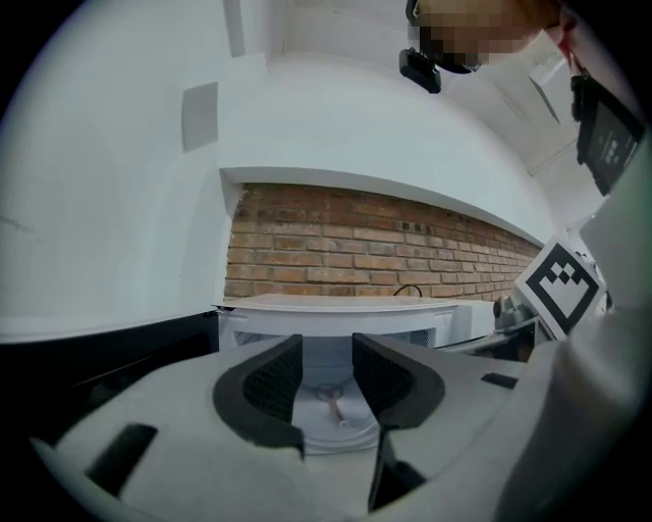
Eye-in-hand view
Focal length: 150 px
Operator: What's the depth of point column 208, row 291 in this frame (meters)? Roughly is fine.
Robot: 0.41 m
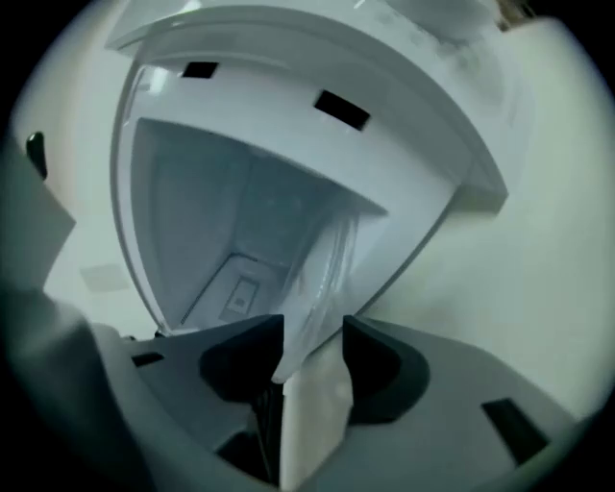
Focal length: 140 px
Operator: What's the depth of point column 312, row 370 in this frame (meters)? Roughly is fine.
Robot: 0.16 m
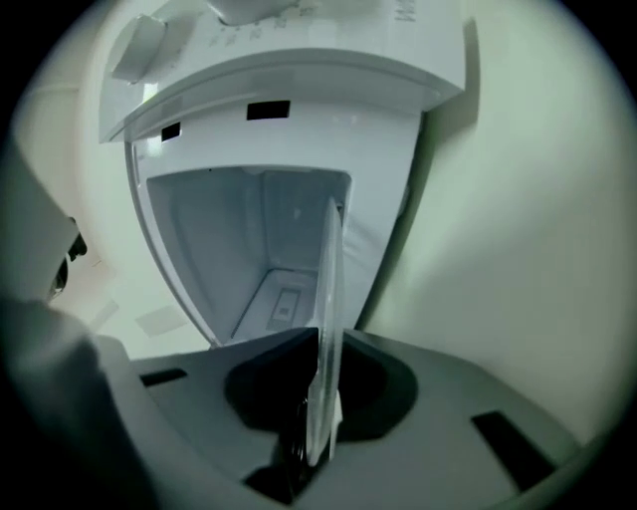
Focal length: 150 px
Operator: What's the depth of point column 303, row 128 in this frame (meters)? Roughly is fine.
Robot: 0.06 m
